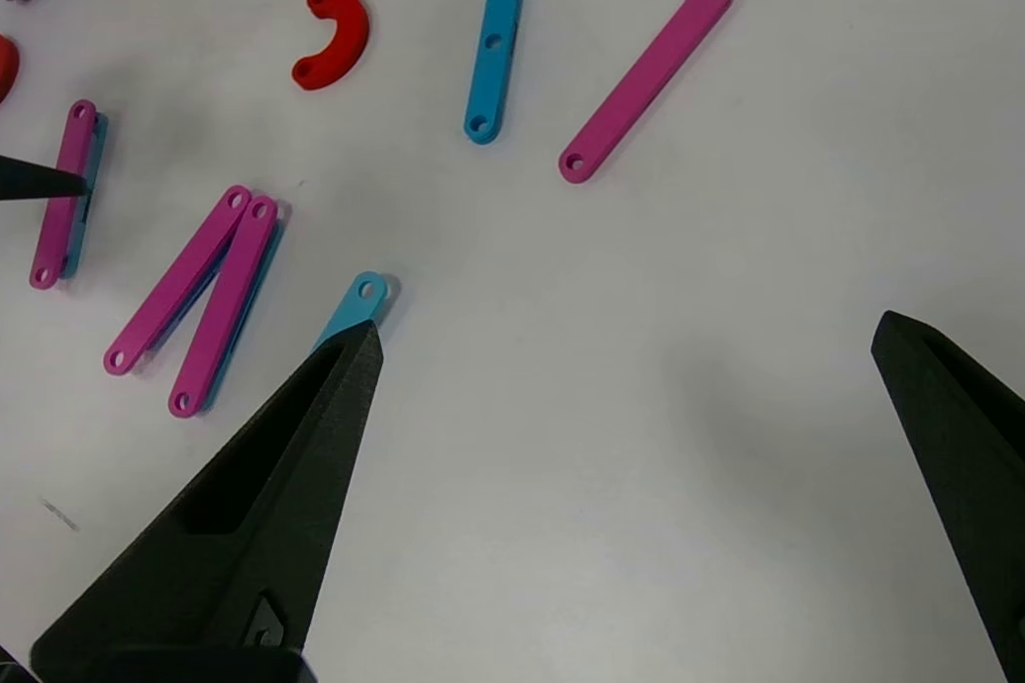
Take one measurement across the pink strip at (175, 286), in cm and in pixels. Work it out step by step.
Physical span ≈ 12.8 cm
Edges: (111, 373), (247, 191)
Span in pixels = sqrt((247 - 111)^2 + (373 - 191)^2) = 227 px
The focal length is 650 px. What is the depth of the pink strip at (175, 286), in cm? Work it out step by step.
Distance = focal length * physical span / span in pixels = 650 * 12.8 / 227 = 36.7 cm
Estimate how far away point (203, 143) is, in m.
0.399
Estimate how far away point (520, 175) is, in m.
0.333
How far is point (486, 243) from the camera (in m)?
0.329
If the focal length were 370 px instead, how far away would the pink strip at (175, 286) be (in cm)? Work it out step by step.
Distance = focal length * physical span / span in pixels = 370 * 12.8 / 227 = 20.9 cm
